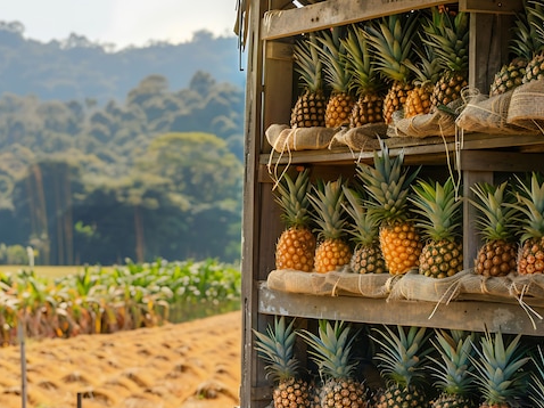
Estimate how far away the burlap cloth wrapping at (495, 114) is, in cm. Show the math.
Endpoints: (458, 127), (530, 130)
Physical size ≈ 33.6 cm
Apparent size = √((530 − 458)² + (130 − 127)²) = 72 px
Focal length ≈ 850 px
Depth = focal length × physical size ÷ apparent size = 850 × 33.6 ÷ 72 = 396.7 cm
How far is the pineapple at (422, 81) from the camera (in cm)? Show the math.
Endpoints: (424, 44), (420, 115)
Physical size ≈ 37.8 cm
Apparent size = √((424 − 420)² + (115 − 44)²) = 71 px
Depth = focal length × physical size ÷ apparent size = 850 × 37.8 ÷ 71 = 452.5 cm
